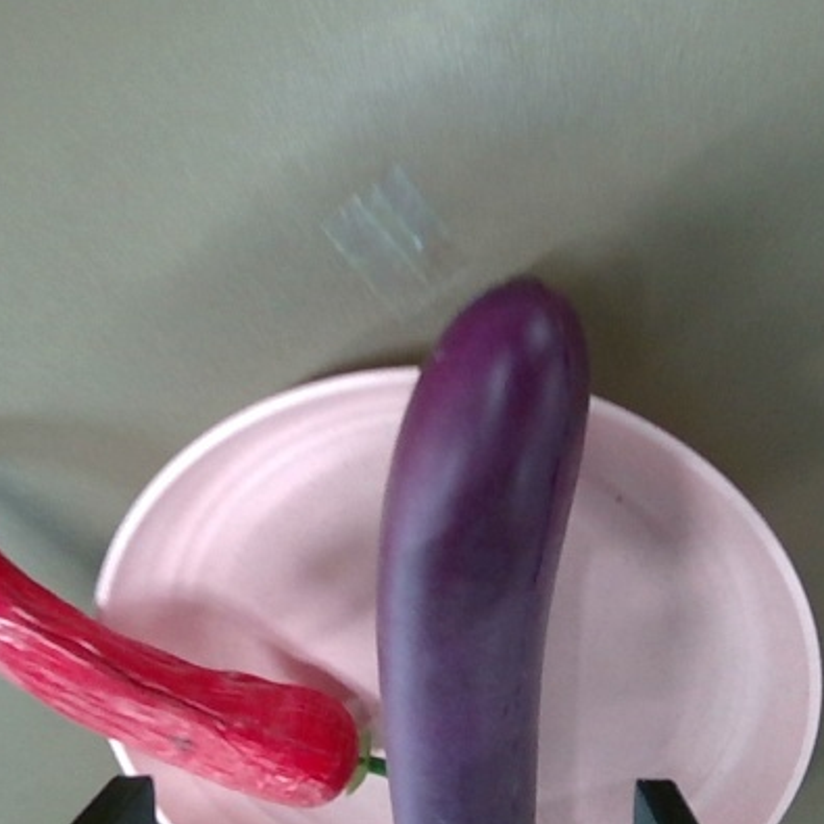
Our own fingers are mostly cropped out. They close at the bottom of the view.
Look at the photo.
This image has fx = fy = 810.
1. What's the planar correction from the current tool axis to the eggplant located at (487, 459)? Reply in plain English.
Translate 1.8 cm to the right and 6.9 cm up.
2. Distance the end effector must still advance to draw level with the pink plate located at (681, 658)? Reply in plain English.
Still 7.3 cm.
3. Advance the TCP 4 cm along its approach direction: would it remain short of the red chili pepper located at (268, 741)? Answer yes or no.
Yes.
